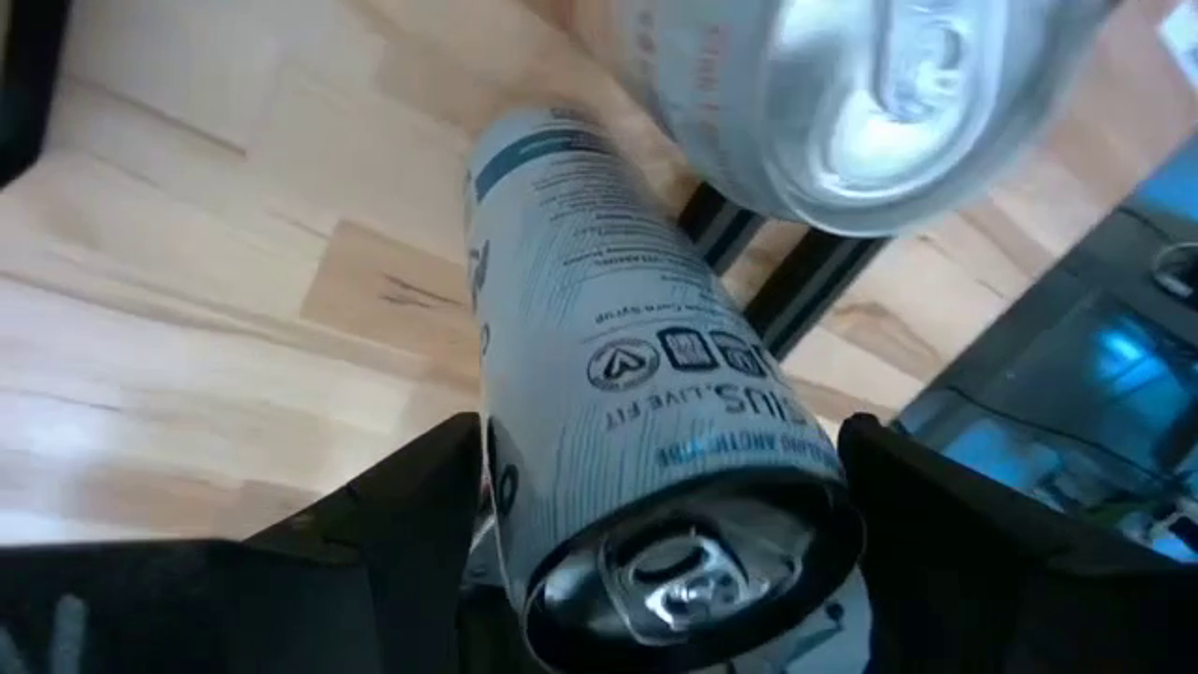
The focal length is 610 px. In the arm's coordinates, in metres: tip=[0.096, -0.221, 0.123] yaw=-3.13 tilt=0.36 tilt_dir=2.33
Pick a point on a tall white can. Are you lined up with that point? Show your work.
Tall white can: at (618, 377)
Where the gripper would land: (666, 443)
Gap right in the image ≈ -0.010 m
Gap up in the image ≈ 0.020 m
Image right, in the arm's axes = (cos(yaw), sin(yaw)) = (cos(-3.13), sin(-3.13)) = (-1.000, -0.012)
Image up, in the arm's axes = (-sin(yaw), cos(yaw)) = (0.012, -1.000)
Move = gap right × image right + gap up × image up = -0.010 × (-1.000, -0.012) + 0.020 × (0.012, -1.000) = (0.010, -0.020) m
New position = tip + move = (0.096, -0.221) + (0.010, -0.020) = (0.106, -0.241) m
Length of the move = √(0.010² + (-0.020)²) = 0.022 m
Lined up (within 0.02 m)? 0.022 ≥ 0.02, so no
